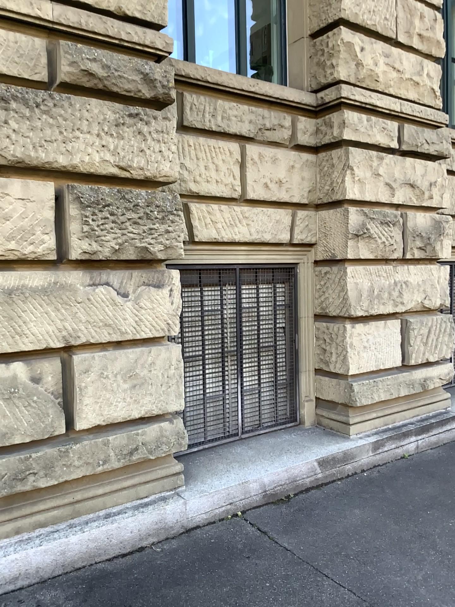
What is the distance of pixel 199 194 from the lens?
151 inches

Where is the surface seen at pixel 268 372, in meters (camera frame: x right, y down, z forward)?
(0.38, 0.70, 4.66)

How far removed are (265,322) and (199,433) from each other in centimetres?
115

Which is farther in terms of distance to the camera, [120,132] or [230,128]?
[230,128]

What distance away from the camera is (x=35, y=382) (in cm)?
282

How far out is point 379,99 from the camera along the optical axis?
457 centimetres

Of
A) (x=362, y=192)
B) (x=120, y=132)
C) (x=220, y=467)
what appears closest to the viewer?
(x=120, y=132)

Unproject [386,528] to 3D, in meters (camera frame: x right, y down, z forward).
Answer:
(1.04, 1.51, 3.27)

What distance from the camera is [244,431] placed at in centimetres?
452

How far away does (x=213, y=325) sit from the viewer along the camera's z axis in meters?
4.29

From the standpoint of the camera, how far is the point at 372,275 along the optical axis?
15.0 feet

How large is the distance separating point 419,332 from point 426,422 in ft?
2.86

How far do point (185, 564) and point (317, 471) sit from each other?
56.7 inches

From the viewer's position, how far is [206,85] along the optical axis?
389 cm

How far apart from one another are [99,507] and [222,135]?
284 cm

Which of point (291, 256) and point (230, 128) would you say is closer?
point (230, 128)

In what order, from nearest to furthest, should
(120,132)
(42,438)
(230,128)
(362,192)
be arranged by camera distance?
(42,438) < (120,132) < (230,128) < (362,192)

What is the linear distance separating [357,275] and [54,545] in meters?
3.14

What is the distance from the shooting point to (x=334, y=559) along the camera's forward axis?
9.63ft

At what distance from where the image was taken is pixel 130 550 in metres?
3.03

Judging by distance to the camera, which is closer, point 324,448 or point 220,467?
point 220,467

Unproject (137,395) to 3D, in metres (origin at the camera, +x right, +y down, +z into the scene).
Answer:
(-0.56, 0.62, 3.17)

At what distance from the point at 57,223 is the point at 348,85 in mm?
2936
